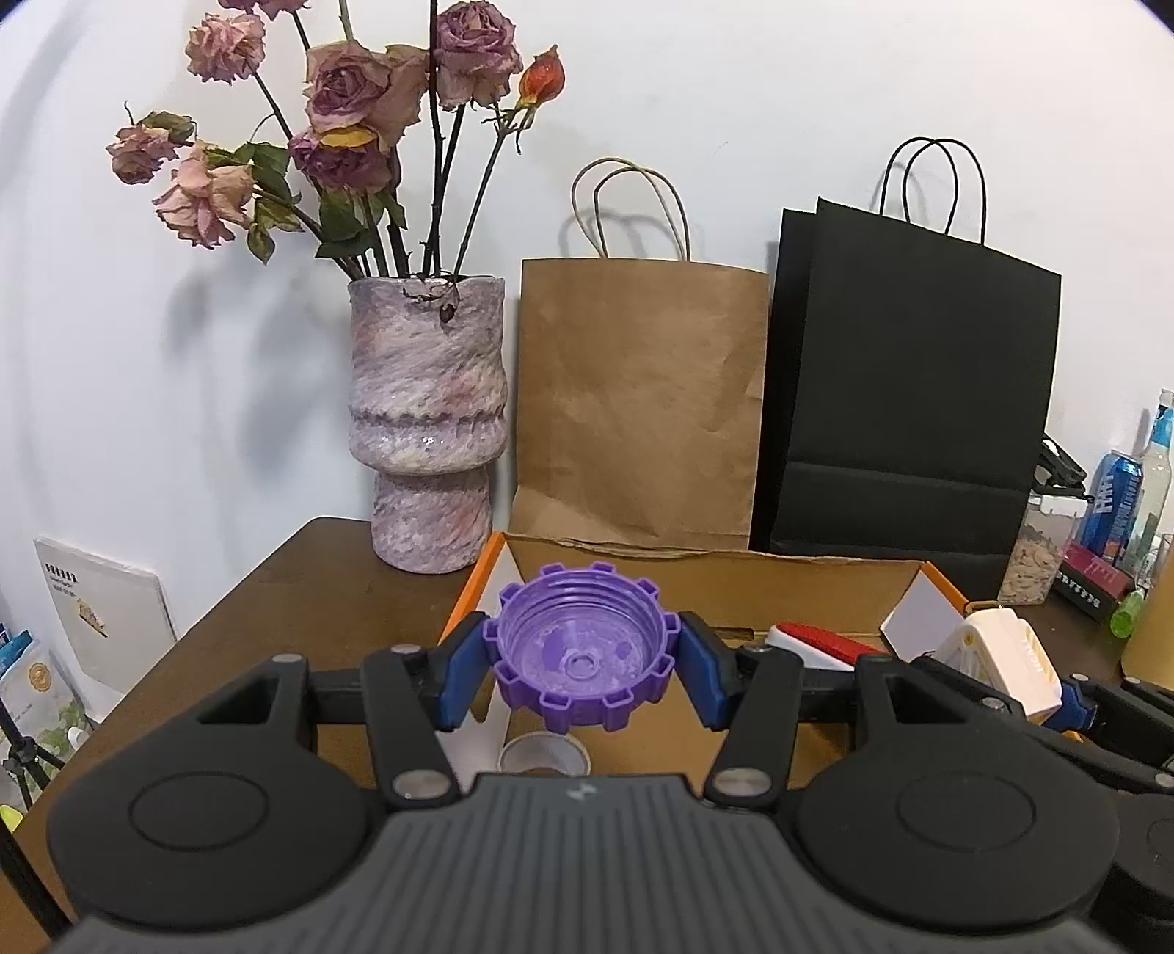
<question>Considering true physical size, which is larger: the mottled vase or the purple toothed bottle cap seen at 580,647?</question>
<answer>mottled vase</answer>
<question>Imagine the robot picked up the cardboard box seen at 902,607 and placed it at the purple toothed bottle cap seen at 580,647. Would it have moved the object closer to the camera or farther from the camera?</question>
<answer>closer</answer>
<question>Left or right: which way does the purple toothed bottle cap seen at 580,647 travel to reach the cardboard box seen at 902,607 in this shot?</question>
<answer>right</answer>
<question>Left or right: which way does the mottled vase travel to reach the cardboard box seen at 902,607 in this shot?</question>
<answer>right</answer>
<question>Okay, so there's the mottled vase. Is the purple toothed bottle cap seen at 580,647 farther from the camera than that, or closer?</question>
<answer>closer</answer>
